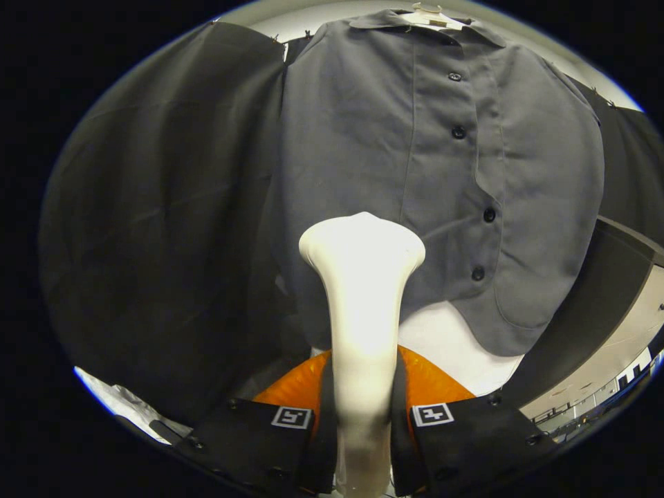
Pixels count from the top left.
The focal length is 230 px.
**Give a pixel on a garment steamer, and its distance along the optical axis in inches.**
(362, 290), 5 inches

**At which pixel can you see the plain grey shirt, and how far away, in inches?**
(442, 179), 8 inches

